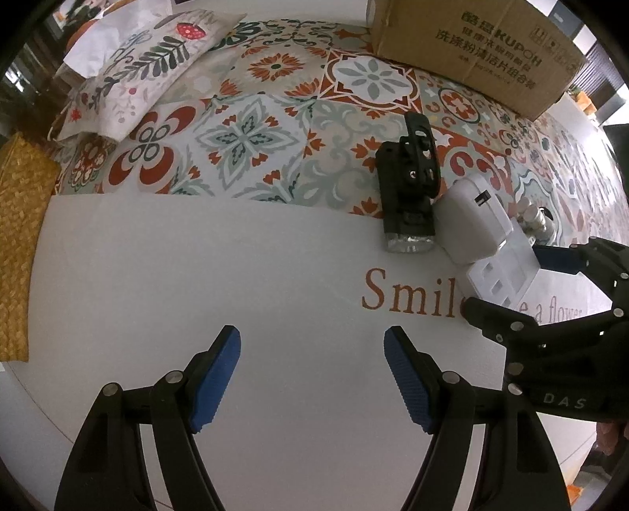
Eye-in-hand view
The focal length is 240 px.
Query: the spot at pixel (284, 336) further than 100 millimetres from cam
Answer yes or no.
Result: Yes
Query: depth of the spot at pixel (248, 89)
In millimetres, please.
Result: 170 millimetres
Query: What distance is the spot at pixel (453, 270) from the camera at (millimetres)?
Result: 142 millimetres
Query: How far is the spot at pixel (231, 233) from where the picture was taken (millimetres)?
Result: 143 millimetres
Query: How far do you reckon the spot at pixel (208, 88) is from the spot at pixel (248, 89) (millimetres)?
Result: 44 millimetres
